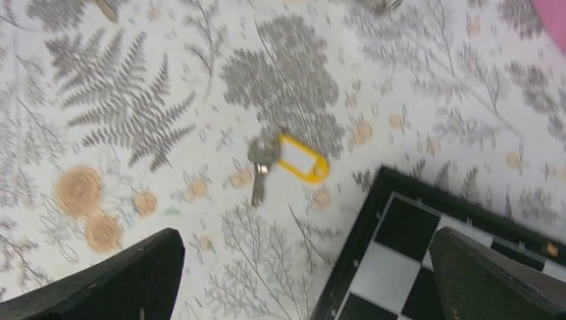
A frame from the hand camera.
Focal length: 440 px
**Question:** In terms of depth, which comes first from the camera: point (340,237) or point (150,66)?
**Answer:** point (340,237)

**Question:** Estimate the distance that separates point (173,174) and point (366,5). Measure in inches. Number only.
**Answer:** 8.0

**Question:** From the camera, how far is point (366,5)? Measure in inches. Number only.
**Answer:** 14.0

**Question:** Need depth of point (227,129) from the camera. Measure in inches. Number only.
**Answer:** 13.7

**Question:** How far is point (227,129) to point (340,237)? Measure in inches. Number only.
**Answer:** 4.7

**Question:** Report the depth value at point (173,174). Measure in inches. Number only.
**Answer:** 13.6

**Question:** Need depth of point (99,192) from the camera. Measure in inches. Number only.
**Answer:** 13.9

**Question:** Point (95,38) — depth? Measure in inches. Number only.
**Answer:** 15.2

